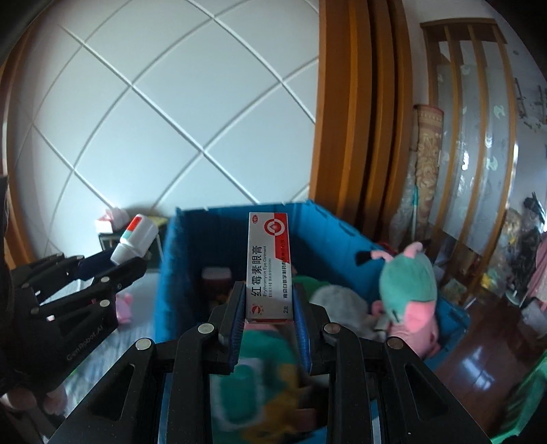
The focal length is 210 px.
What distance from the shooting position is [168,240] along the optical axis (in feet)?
1.211

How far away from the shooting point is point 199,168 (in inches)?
29.17

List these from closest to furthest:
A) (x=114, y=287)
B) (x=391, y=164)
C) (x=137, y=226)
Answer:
(x=114, y=287) → (x=137, y=226) → (x=391, y=164)

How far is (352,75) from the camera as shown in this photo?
1.969ft

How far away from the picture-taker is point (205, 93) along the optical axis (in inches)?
24.46

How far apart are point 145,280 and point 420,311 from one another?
81.2 centimetres

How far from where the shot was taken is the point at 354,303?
0.225 m

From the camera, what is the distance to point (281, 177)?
2.783 feet

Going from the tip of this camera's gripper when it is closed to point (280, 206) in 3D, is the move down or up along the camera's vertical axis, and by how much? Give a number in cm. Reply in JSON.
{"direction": "up", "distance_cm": 11.6}

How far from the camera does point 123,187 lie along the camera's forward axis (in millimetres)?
672

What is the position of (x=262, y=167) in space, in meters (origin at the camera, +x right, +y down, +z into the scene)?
(-0.027, -0.258, 0.810)

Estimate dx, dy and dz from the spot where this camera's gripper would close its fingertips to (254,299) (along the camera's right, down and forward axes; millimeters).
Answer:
(-9, -1, -21)

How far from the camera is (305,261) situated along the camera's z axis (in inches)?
25.23

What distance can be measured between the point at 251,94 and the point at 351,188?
53.9 cm

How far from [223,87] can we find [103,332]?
31.98 inches

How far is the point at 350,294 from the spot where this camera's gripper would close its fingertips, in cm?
14.9

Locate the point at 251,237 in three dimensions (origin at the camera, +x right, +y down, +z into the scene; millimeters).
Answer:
(-11, 3, 128)

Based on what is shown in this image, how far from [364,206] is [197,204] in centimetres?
71.2

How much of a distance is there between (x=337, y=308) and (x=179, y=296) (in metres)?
0.211

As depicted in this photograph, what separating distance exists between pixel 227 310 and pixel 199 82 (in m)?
0.808

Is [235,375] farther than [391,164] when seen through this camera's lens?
No

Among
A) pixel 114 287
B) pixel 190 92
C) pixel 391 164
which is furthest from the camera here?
pixel 391 164

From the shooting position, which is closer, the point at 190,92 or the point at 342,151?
the point at 190,92

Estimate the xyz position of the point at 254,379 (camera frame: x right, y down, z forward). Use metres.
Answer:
(-0.015, 0.150, 0.176)

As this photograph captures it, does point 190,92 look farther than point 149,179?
No

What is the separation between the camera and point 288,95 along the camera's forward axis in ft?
2.307

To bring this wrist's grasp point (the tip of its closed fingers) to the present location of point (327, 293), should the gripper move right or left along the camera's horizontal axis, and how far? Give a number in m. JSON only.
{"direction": "right", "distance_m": 0.070}
